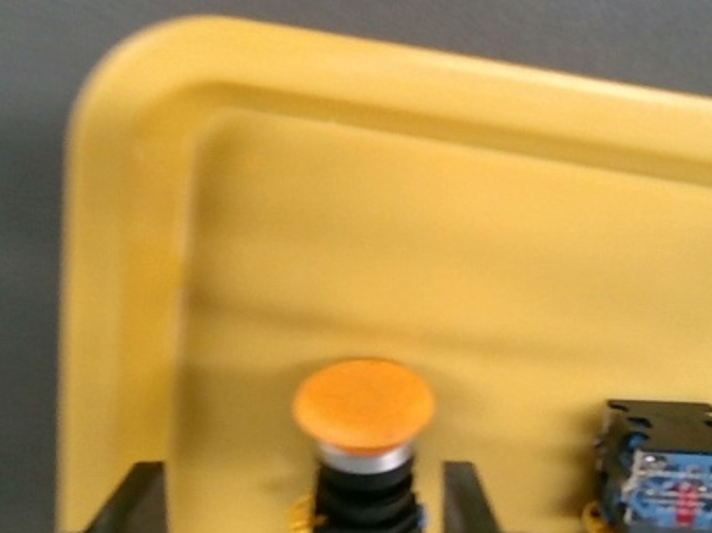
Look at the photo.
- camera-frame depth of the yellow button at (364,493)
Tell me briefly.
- Around 19 centimetres.
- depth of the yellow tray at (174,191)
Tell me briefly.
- Around 18 centimetres.
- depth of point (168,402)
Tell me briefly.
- Around 21 centimetres.
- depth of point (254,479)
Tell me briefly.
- Around 22 centimetres.
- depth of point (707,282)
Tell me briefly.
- Around 20 centimetres.
